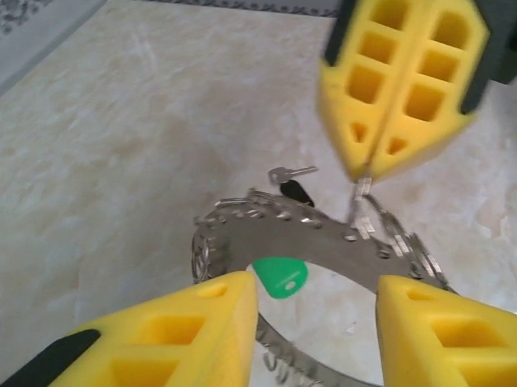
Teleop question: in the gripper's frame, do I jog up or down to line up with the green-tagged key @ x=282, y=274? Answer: down
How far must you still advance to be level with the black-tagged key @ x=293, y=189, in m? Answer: 0.285
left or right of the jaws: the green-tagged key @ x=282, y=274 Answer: left
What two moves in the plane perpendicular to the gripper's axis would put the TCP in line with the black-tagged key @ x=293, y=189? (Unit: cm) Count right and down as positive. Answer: [-2.5, 14.7]
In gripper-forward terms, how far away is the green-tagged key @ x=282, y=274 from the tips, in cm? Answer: 3.6
